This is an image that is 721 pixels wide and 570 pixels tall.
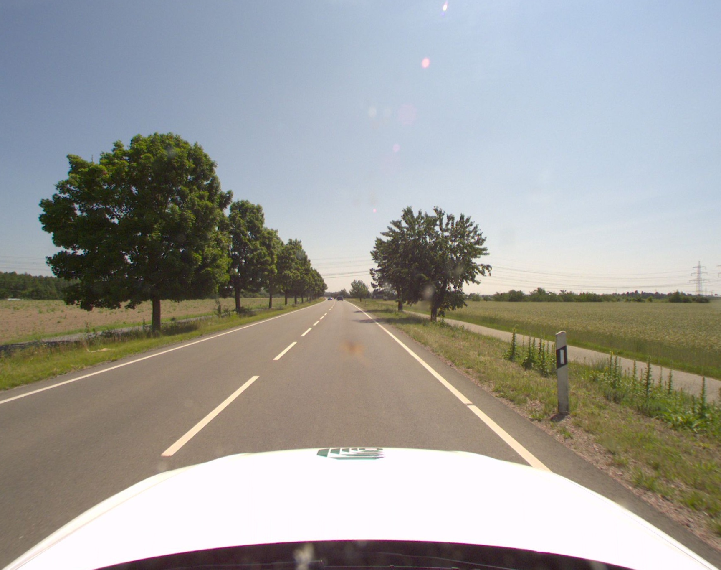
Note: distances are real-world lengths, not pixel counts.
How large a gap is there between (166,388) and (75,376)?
8.38 feet

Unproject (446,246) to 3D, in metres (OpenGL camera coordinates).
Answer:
(5.47, 2.44, -26.36)

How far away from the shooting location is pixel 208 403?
228 inches

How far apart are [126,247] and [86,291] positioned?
3032 millimetres

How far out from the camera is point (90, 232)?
17717mm

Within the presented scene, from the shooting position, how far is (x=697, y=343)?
576 inches

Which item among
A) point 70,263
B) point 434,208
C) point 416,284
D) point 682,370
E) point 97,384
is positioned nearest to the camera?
point 97,384

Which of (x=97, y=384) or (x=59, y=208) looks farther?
(x=59, y=208)

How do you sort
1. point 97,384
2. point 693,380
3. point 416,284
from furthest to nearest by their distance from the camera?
1. point 416,284
2. point 693,380
3. point 97,384

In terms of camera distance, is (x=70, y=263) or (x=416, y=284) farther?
(x=416, y=284)

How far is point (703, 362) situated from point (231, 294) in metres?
31.2

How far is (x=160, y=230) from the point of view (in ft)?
55.5

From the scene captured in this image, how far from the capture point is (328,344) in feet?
41.8

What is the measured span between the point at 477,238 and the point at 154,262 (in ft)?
65.0

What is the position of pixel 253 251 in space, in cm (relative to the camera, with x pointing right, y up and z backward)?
(-882, 267, -3300)

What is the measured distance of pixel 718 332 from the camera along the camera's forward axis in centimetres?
1787

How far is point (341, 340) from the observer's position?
1376 cm

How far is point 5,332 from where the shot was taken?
968 inches

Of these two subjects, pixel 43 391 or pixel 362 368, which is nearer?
pixel 43 391

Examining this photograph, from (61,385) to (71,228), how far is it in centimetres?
1575

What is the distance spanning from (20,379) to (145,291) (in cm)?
1102

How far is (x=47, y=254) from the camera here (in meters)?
17.0

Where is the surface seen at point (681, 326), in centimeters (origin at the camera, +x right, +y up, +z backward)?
(1586, -202, -2065)
